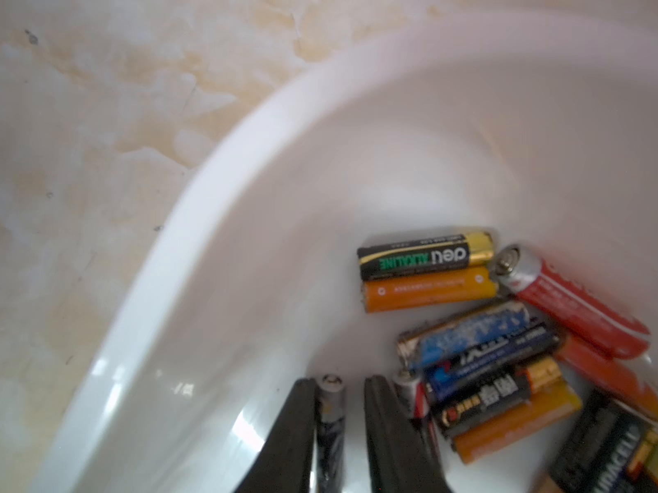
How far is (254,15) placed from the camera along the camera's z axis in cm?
9.8

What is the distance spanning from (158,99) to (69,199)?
47mm

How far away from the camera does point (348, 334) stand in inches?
3.89

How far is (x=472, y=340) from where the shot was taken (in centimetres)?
8.7

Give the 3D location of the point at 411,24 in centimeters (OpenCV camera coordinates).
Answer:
(3.0, -7.4, 9.7)

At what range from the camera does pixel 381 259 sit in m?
0.087

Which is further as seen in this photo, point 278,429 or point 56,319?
point 56,319

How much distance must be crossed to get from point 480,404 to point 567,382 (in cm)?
3.4

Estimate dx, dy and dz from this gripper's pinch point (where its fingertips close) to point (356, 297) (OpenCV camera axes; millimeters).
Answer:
(7, -33, 2)

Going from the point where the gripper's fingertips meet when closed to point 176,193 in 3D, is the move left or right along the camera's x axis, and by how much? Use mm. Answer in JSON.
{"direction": "left", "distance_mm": 58}

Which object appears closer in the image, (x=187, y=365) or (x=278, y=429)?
(x=278, y=429)

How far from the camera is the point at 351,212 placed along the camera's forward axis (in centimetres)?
9.7

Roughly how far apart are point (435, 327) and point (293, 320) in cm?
4.9

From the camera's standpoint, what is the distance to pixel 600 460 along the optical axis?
0.086 metres

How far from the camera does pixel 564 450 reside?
9.4 cm

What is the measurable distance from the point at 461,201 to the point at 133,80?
12.4cm

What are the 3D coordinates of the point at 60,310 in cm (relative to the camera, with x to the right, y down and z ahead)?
(-9.7, 2.2, 10.3)

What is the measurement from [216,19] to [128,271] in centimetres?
9.0

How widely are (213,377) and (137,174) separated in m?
0.074

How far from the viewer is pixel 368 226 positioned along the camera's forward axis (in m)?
0.097

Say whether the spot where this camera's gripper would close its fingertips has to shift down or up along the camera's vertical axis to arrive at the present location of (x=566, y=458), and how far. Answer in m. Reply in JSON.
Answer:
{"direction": "down", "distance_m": 0.018}

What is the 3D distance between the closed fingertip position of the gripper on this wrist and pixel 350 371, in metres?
0.010

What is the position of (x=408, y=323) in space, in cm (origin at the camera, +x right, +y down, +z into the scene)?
(2.9, 2.6, 9.9)

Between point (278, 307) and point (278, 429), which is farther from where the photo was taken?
point (278, 307)

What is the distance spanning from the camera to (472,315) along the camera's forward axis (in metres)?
0.090
